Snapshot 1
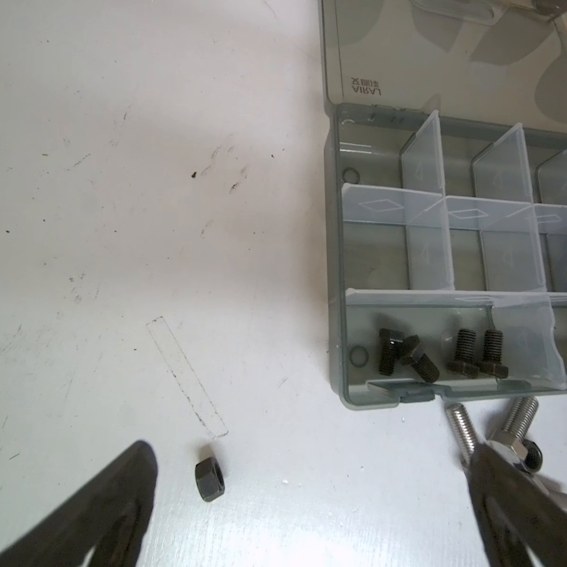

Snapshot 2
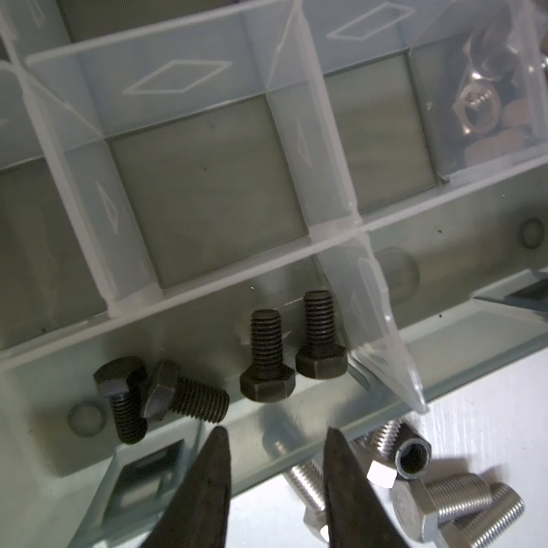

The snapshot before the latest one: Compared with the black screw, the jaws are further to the left in the image.
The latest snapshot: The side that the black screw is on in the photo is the left.
